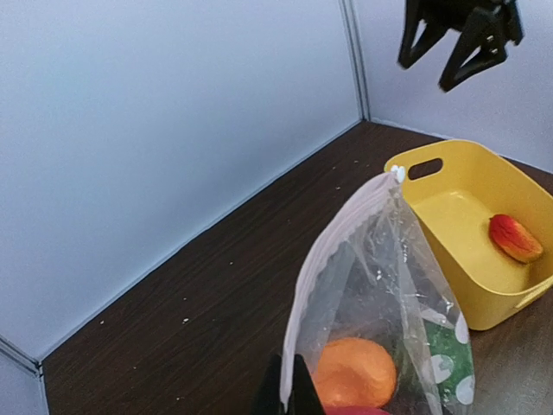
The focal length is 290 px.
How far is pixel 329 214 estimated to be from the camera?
57.2cm

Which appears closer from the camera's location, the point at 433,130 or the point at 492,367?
the point at 492,367

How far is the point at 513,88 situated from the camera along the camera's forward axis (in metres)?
0.489

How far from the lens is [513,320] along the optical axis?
11.92 inches

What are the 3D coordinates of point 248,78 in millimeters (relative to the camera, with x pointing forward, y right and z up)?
(603, -80, 311)

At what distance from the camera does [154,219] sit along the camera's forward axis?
0.574 metres

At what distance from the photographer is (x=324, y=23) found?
67.5cm

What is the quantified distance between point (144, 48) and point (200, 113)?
0.181 m

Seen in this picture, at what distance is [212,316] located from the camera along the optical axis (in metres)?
0.455

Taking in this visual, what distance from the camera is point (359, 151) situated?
2.391 feet

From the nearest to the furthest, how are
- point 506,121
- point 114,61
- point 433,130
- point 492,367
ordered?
point 492,367, point 114,61, point 506,121, point 433,130

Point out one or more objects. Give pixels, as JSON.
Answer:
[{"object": "zipper strip", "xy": [320, 248]}]

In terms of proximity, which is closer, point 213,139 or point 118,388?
point 118,388

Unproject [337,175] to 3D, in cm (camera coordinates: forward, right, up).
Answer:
(66.9, 12.6, 9.5)

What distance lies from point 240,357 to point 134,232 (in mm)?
344

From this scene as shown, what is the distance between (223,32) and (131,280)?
1.874 ft

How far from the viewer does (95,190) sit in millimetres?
473

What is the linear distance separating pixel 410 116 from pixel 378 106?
12.0 centimetres
